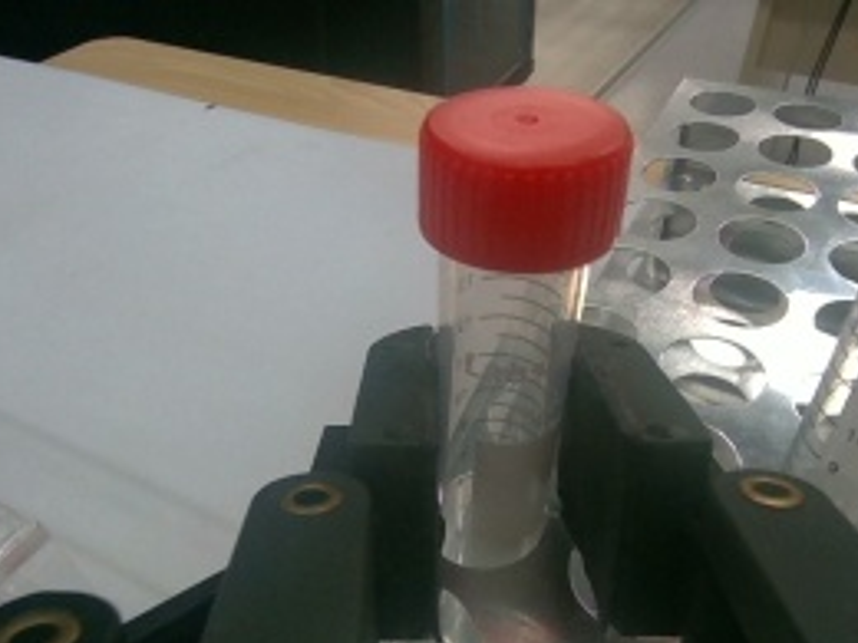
**What width must the gripper clear to close on the red cap at [523, 146]? No need to be exact.**
roughly 2 centimeters

**Guess how far the red cap at [523, 146] is from the lens. No need to be exact.**
Around 6 centimeters.

